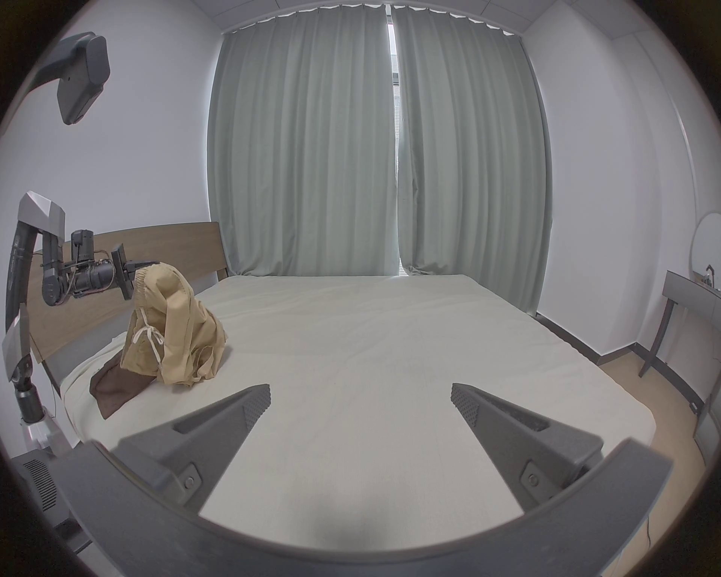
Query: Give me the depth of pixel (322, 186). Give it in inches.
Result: Roughly 50.6 in
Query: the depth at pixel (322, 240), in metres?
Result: Roughly 1.422 m
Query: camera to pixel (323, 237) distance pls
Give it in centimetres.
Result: Roughly 141.1 cm
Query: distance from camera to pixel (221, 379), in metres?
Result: Roughly 0.438 m
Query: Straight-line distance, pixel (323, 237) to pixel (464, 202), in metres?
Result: Roughly 1.097 m
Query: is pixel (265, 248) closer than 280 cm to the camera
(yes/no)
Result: Yes
